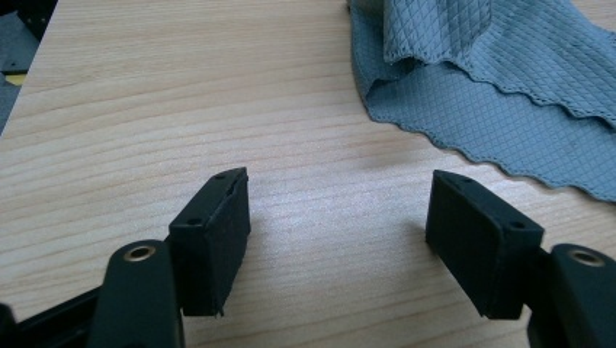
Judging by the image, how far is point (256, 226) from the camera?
108 millimetres

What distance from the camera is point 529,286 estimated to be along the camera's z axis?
6.4cm

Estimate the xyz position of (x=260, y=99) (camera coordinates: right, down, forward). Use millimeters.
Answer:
(-20, -33, 138)

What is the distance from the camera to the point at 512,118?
0.132 meters

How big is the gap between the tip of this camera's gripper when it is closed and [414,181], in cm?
3.0

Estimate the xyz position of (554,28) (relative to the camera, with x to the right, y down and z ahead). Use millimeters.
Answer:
(112, -66, 141)

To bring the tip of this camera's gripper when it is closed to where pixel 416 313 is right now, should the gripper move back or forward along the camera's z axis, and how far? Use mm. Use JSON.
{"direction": "back", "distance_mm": 18}

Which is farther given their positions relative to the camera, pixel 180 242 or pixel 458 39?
pixel 458 39

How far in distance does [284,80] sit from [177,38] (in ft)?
0.203

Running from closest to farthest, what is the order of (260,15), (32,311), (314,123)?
(32,311) → (314,123) → (260,15)

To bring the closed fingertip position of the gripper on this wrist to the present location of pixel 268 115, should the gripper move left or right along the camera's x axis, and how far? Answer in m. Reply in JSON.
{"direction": "left", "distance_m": 0.027}

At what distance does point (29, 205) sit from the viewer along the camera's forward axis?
111mm

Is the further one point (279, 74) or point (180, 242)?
point (279, 74)

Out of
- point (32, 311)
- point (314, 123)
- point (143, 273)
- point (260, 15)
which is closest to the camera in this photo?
point (143, 273)

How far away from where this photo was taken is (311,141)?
0.416ft

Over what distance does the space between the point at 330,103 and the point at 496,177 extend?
0.236 feet

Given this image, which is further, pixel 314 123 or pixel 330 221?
pixel 314 123

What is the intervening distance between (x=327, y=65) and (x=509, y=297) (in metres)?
0.119

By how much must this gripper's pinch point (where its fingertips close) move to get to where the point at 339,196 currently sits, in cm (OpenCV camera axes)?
(0.1, 0.2, 0.2)

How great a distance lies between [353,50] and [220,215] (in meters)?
0.110

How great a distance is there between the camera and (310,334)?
91mm

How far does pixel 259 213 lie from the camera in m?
0.110

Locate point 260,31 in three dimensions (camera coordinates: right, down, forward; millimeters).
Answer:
(-24, -74, 162)

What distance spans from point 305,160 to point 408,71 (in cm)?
6.3

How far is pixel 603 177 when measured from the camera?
0.116 metres

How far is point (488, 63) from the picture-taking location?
14.6cm

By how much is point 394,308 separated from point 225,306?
0.051 m
